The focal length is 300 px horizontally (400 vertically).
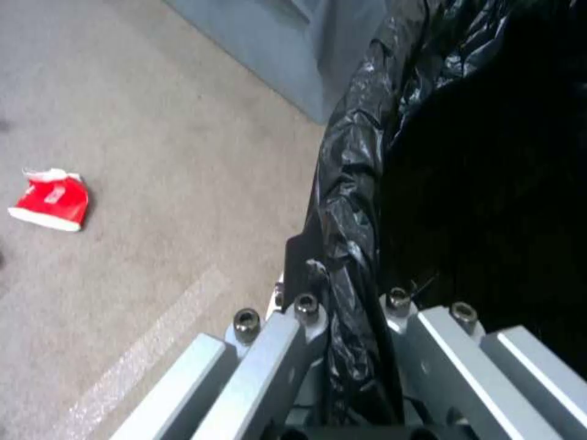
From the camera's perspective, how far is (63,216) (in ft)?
1.853

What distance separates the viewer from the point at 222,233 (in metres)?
0.562

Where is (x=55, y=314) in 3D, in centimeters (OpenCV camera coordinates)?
(-39.4, 11.3, 49.6)

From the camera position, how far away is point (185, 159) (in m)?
0.652

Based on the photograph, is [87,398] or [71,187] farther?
[71,187]

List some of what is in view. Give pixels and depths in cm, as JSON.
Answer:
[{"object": "flattened red-and-white carton", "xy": [48, 201], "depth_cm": 57.6}]

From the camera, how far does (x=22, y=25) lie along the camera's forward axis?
0.930m

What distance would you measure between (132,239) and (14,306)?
0.645 ft

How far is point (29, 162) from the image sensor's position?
0.660 meters

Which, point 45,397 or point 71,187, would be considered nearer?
point 45,397

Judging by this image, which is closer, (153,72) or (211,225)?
(211,225)

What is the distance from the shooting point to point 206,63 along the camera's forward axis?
814 millimetres

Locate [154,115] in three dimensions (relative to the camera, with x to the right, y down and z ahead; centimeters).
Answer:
(-33.3, -19.7, 72.2)

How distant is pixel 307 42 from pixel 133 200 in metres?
0.417

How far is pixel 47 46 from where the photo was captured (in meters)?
0.877

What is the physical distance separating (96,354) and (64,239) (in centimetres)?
20.7

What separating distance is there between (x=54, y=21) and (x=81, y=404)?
0.963 m

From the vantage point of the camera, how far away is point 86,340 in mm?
475
